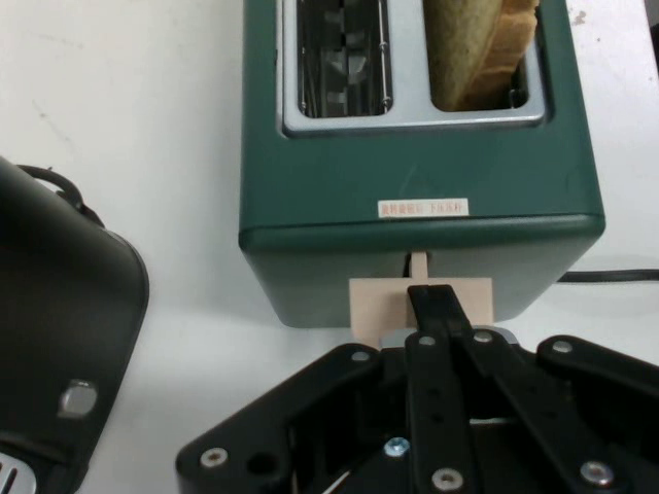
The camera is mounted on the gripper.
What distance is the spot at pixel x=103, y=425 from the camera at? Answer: 13.5 inches.
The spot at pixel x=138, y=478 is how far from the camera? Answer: 13.3 inches.
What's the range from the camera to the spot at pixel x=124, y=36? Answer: 17.1 inches.
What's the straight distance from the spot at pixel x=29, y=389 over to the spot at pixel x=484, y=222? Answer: 8.0 inches.
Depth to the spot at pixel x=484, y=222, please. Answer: 8.2 inches.
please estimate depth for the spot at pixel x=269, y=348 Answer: 14.1 inches.
